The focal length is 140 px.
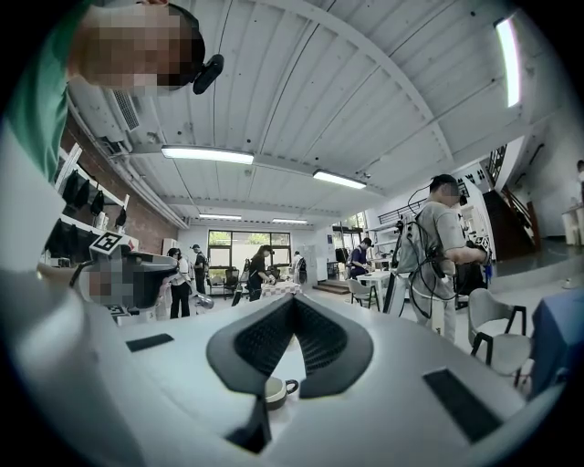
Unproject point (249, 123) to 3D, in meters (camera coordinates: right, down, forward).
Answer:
(-0.598, -1.391, 1.514)

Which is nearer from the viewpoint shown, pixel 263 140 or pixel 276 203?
pixel 263 140

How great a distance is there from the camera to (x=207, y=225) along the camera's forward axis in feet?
14.569

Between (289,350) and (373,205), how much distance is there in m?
4.491

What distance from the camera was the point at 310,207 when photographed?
4.506 metres

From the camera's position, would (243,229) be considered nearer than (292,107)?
No

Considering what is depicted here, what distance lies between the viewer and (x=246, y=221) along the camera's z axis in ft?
15.768

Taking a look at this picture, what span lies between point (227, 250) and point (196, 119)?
406.1cm

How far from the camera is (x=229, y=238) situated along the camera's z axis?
4.593 metres

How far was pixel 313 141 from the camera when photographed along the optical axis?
1.923m

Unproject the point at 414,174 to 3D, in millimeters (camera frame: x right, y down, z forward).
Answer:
(2933, -1331, 2621)

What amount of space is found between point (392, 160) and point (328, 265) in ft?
14.322

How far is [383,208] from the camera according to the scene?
495.5 centimetres

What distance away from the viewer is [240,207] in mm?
3794

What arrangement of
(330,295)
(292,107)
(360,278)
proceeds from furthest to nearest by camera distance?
(330,295), (360,278), (292,107)

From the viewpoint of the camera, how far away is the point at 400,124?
1433 mm

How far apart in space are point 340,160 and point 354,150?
1.067ft
